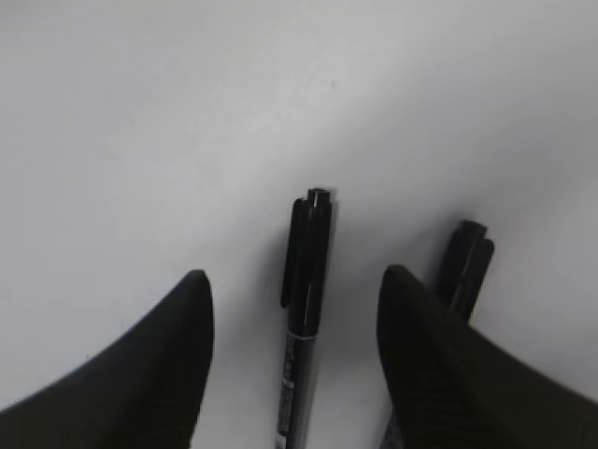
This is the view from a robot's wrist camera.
**Question:** how much further does the gripper need to advance to be level with the black pen at <312, 212>
Use metres. A rough figure will do. Just the number.
**Answer:** 0.04

